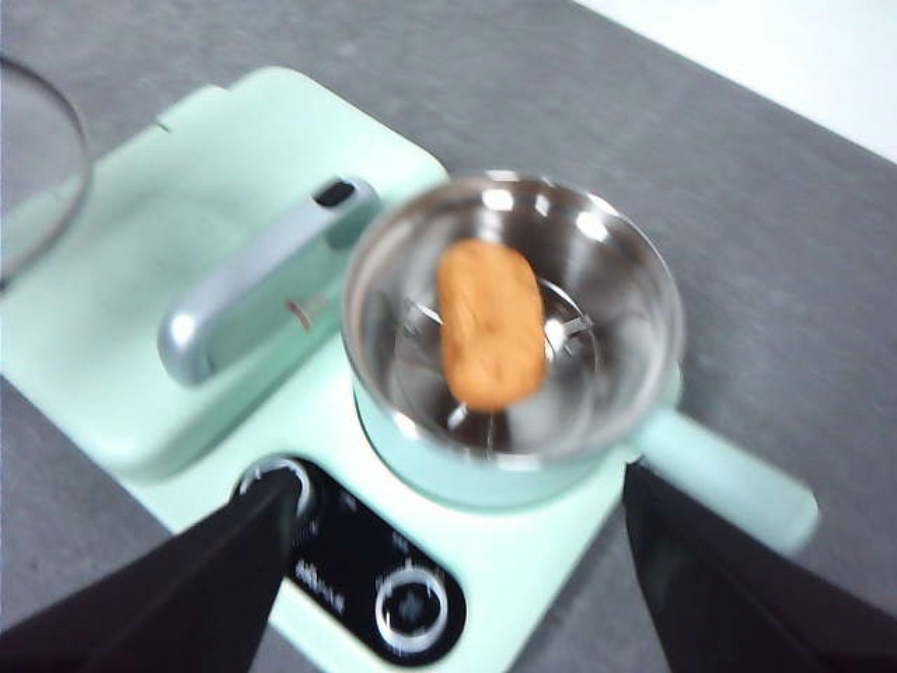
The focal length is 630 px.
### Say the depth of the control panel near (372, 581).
31.1 cm

